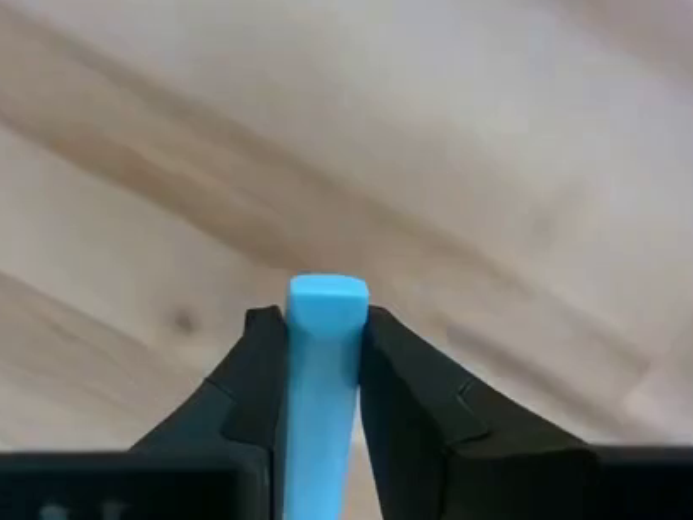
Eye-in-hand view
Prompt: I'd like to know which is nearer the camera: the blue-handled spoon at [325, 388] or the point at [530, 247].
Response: blue-handled spoon at [325, 388]

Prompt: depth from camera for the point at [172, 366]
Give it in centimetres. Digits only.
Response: 14.4

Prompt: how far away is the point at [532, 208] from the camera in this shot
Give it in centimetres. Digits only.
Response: 14.1

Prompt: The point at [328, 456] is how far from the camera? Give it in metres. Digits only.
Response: 0.116

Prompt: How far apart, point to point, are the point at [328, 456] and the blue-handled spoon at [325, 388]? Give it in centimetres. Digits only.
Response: 1.8

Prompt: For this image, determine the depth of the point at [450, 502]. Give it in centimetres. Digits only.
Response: 6.4

